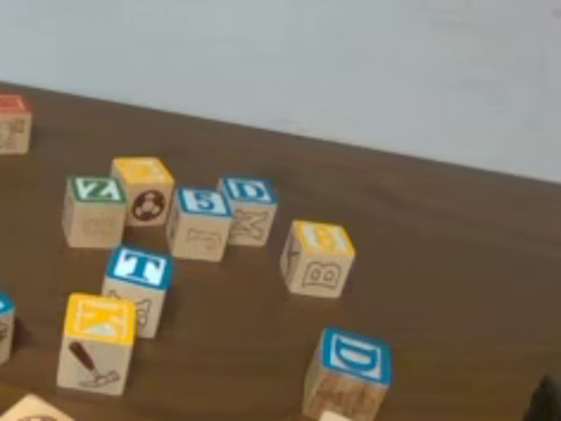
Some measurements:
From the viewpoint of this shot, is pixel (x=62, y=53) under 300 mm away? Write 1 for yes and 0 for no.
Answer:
0
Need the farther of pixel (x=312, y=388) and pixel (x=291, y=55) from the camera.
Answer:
pixel (x=291, y=55)
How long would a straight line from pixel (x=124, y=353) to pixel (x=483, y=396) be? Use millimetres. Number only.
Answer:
192
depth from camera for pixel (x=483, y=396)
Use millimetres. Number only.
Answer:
413
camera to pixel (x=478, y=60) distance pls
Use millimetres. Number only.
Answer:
630
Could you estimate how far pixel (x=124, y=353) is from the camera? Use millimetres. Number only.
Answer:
322
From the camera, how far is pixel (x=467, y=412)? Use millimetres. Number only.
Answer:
397
